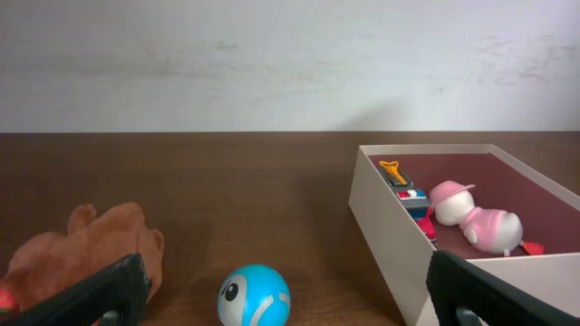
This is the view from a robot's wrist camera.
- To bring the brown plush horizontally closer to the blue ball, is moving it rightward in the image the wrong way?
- no
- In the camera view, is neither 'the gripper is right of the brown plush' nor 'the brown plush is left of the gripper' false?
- yes
